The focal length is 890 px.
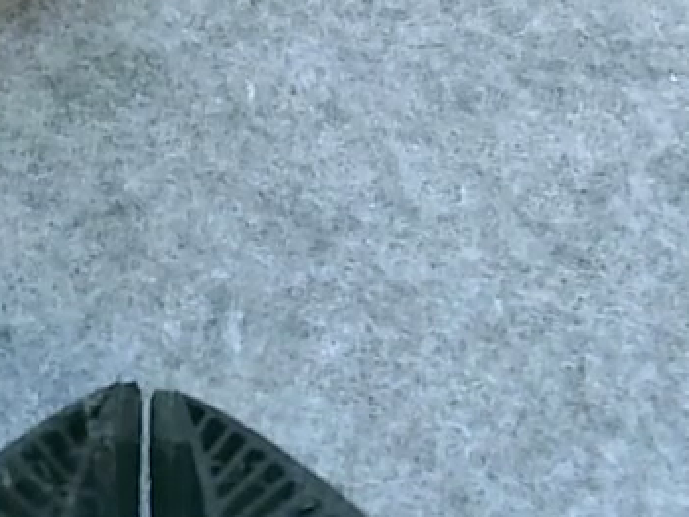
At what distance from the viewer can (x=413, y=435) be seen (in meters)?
0.166

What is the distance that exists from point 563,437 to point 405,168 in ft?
0.191

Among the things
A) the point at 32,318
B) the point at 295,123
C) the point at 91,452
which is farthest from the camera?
the point at 295,123

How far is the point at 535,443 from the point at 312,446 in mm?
41

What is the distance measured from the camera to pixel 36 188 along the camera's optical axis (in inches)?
6.54

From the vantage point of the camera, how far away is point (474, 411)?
16.9 cm

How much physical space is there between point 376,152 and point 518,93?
0.034 meters

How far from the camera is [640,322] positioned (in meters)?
0.180

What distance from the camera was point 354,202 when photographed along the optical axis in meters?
0.177

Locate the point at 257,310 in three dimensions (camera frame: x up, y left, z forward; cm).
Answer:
(-1.0, 1.6, 16.7)

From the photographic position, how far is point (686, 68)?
0.655ft

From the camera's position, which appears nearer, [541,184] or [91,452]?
[91,452]

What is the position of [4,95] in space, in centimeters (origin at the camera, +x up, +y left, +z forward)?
(3.2, 6.7, 17.1)

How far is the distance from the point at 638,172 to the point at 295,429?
88 millimetres

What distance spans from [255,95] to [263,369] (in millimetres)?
56

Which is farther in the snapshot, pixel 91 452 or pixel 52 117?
pixel 52 117

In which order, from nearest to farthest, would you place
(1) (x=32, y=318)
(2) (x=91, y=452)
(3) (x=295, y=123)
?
1. (2) (x=91, y=452)
2. (1) (x=32, y=318)
3. (3) (x=295, y=123)

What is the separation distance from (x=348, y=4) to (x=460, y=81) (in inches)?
1.14

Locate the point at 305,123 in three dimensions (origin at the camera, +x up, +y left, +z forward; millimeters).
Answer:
(27, 8, 180)

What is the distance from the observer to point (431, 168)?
0.182m

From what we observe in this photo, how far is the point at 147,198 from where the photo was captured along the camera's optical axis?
169 millimetres

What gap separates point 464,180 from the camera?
0.183 meters
